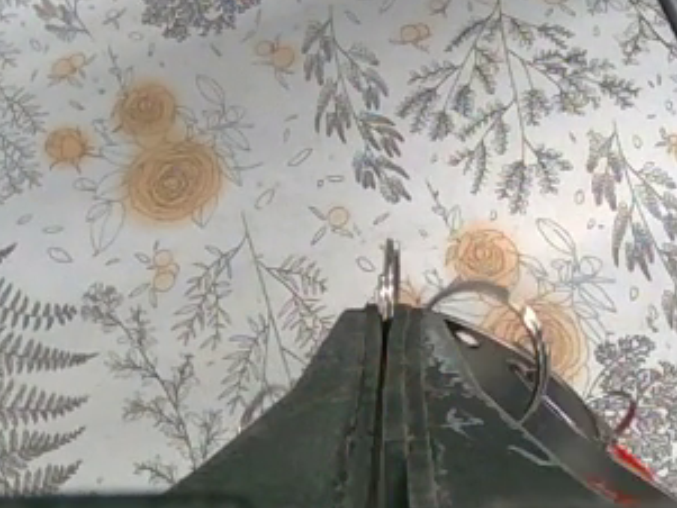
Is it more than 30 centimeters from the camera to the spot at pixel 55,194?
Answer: yes
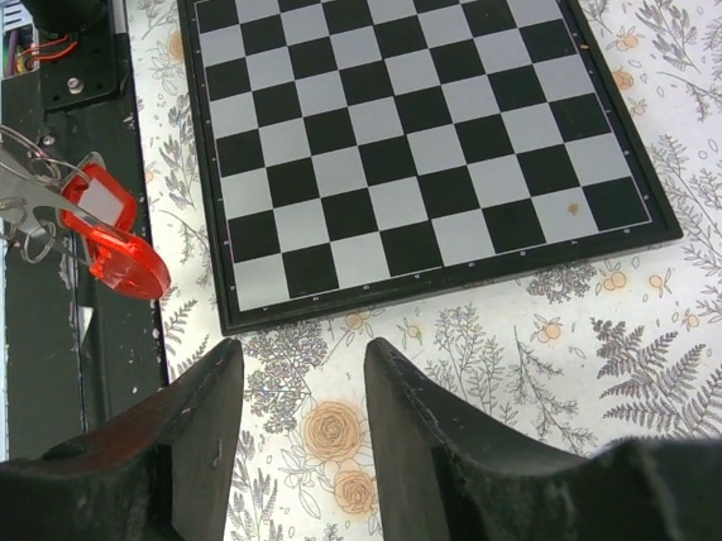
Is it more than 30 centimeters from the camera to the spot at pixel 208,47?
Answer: yes
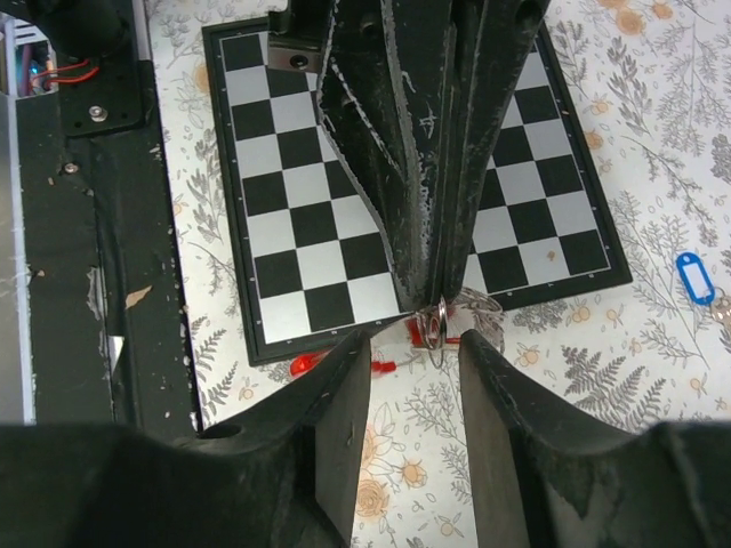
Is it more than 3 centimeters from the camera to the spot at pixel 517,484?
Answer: yes
